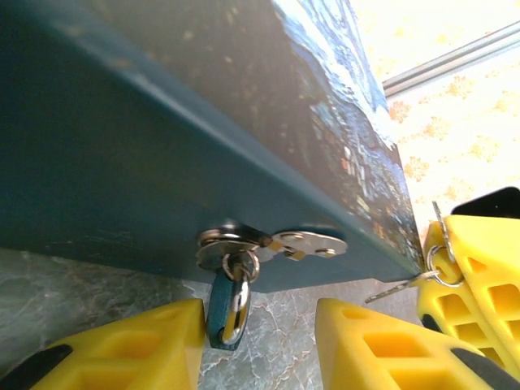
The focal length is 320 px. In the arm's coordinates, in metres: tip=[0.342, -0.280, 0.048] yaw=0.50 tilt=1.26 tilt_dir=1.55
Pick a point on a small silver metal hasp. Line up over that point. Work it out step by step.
Small silver metal hasp: at (284, 244)
Spot straight below the gripper: (174, 324)
Gap right in the image ≈ -0.023 m (measured parallel to the ground, though from here the point appears right of the landing spot)
Gap up in the image ≈ 0.009 m
Image right, in the arm's axes = (cos(yaw), sin(yaw)) = (cos(0.50), sin(0.50)) = (0.878, 0.479)
Image up, in the arm's axes = (-sin(yaw), cos(yaw)) = (-0.479, 0.878)
Move = gap right × image right + gap up × image up = -0.023 × (0.878, 0.479) + 0.009 × (-0.479, 0.878) = (-0.025, -0.003) m
Goal = tip + move = (0.342, -0.280) + (-0.025, -0.003) = (0.317, -0.283) m
Length of the move = √((-0.025)² + (-0.003)²) = 0.025 m
Lined up before the move (within 0.02 m)? 0.025 ≥ 0.02, so no
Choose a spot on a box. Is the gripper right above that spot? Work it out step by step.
Box: at (162, 162)
Spot straight below the gripper: (174, 324)
Gap right in the image ≈ -0.060 m
Gap up in the image ≈ 0.009 m
Image right, in the arm's axes = (cos(yaw), sin(yaw)) = (cos(0.50), sin(0.50)) = (0.878, 0.479)
Image up, in the arm's axes = (-sin(yaw), cos(yaw)) = (-0.479, 0.878)
Move = gap right × image right + gap up × image up = -0.060 × (0.878, 0.479) + 0.009 × (-0.479, 0.878) = (-0.057, -0.021) m
Goal = tip + move = (0.342, -0.280) + (-0.057, -0.021) = (0.285, -0.301) m
Length of the move = √((-0.057)² + (-0.021)²) = 0.061 m
Lined up (within 0.02 m)? 0.061 ≥ 0.02, so no
